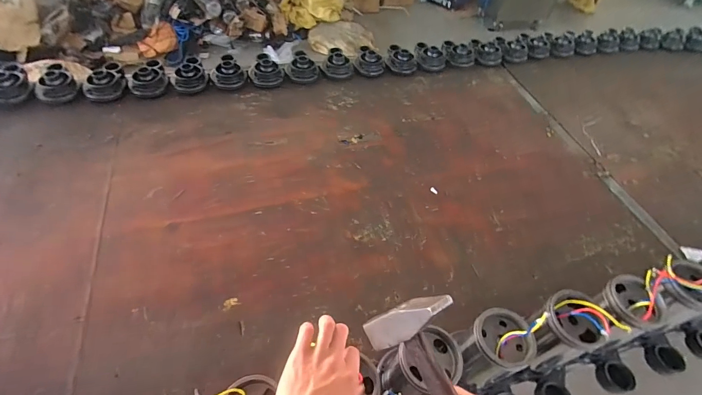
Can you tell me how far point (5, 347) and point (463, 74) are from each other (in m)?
1.532

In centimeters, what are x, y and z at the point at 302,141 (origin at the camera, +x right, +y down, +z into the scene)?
(-14.7, -17.2, 103.4)

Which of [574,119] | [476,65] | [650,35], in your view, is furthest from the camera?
[650,35]

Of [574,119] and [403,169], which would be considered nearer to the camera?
[403,169]

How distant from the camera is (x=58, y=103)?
1.068 meters

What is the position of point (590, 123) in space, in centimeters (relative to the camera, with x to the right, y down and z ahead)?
(87.0, -27.0, 122.7)

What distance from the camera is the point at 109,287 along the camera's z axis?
2.355ft

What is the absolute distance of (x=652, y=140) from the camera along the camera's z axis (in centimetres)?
116.1

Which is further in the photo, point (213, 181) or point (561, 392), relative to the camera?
point (213, 181)

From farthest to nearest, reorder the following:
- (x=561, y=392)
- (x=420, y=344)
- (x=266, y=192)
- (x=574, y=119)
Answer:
1. (x=574, y=119)
2. (x=266, y=192)
3. (x=561, y=392)
4. (x=420, y=344)

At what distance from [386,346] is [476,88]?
1214 mm

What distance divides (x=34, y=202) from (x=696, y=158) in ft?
6.587

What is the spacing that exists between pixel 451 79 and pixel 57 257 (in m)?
1.338

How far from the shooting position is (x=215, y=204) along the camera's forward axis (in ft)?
2.821

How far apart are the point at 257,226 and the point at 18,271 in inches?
19.82

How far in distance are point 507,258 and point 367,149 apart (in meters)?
0.492

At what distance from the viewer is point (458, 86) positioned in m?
1.311

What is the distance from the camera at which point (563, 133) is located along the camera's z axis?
1176 millimetres

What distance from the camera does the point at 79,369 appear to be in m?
0.619

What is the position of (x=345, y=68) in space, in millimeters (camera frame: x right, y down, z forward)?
(-22, -485, 1272)

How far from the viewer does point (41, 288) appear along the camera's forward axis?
70.6cm

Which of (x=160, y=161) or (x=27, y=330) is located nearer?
(x=27, y=330)

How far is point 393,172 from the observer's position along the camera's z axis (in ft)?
3.248
